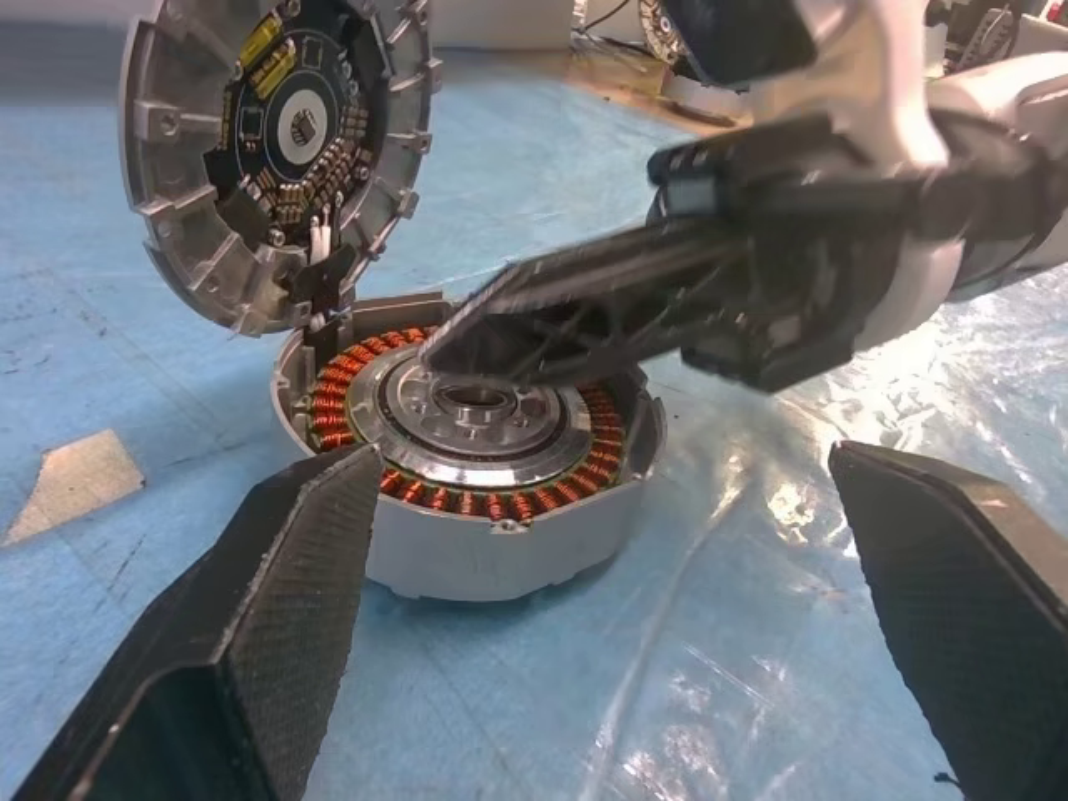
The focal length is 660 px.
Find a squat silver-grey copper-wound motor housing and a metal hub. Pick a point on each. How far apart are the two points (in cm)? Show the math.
Squat silver-grey copper-wound motor housing: at (276, 117), depth ~ 13.0 cm
Metal hub: at (461, 434), depth ~ 15.1 cm
Offset across the image ~ 7.3 cm
Depth offset = 15.1 - 13.0 = 2.1 cm
Straight-line distance = sqrt(offset across the image**2 + depth offset**2) = sqrt(7.3**2 + 2.1**2) = 7.6 cm
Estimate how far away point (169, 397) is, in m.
0.195
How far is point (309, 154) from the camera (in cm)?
14.3
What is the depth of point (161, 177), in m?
0.106
